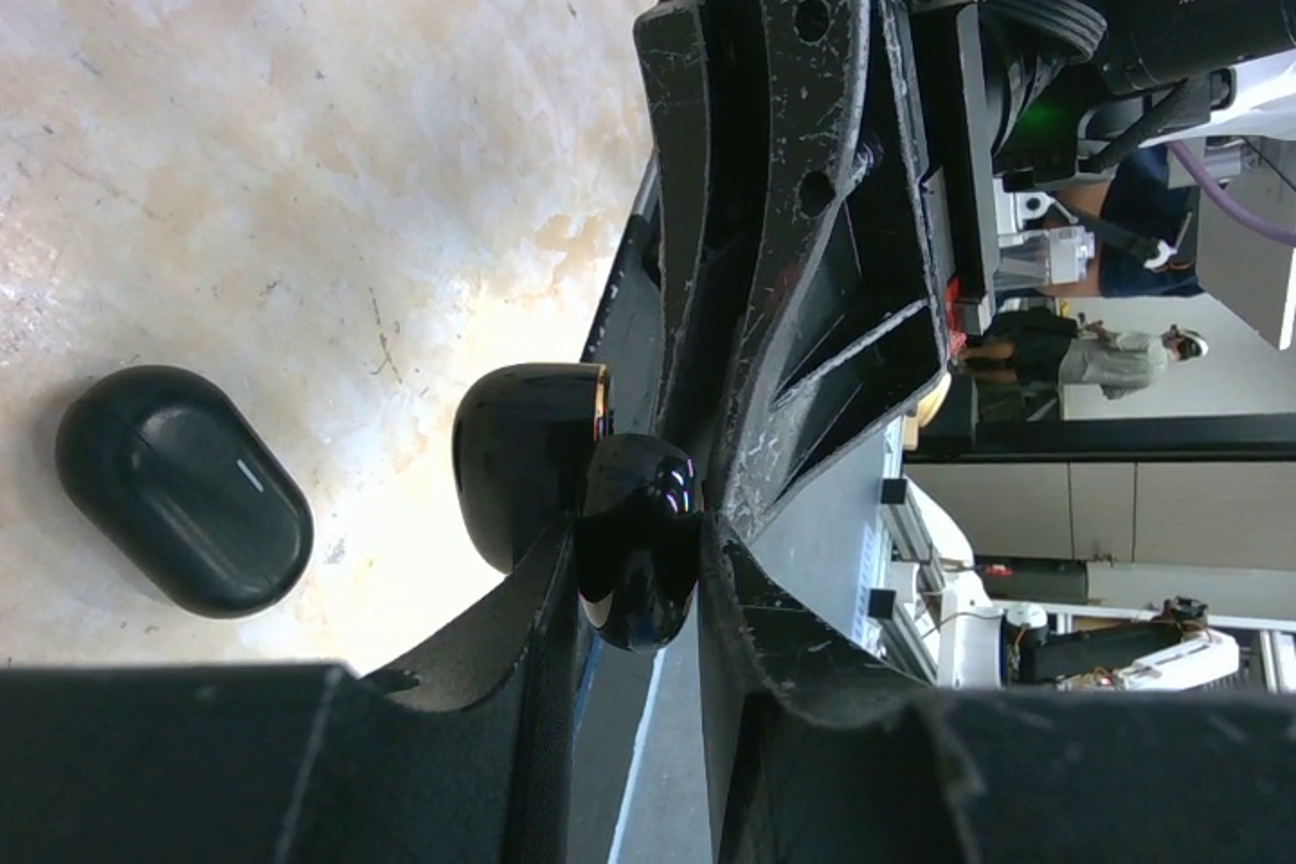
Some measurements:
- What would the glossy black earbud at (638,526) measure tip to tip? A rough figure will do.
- 4 cm
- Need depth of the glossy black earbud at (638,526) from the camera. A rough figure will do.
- 13 cm
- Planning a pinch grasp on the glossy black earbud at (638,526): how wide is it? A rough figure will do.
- 2 cm
